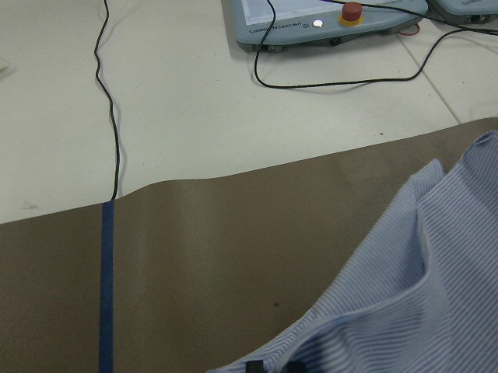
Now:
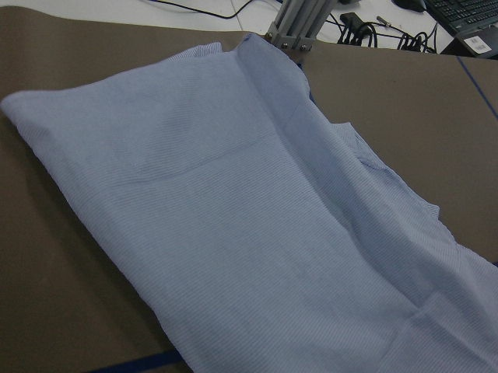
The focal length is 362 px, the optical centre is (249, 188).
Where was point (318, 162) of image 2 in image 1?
out of view
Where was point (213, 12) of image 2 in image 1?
[388, 77]
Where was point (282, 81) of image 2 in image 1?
out of view
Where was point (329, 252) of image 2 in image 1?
out of view
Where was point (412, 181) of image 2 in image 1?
out of view
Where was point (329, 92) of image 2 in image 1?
out of view
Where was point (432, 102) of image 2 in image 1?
out of view
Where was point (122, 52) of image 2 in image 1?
[302, 220]
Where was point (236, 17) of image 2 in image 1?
[423, 74]
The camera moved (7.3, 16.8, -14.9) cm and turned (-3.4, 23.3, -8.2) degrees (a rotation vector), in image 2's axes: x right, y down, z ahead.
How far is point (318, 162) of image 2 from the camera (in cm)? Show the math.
Match in image 1: out of view, so can't triangulate
Estimated depth ≈ 44.6 cm
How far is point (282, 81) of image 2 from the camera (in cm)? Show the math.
Match in image 1: out of view, so can't triangulate
Estimated depth ≈ 46.6 cm
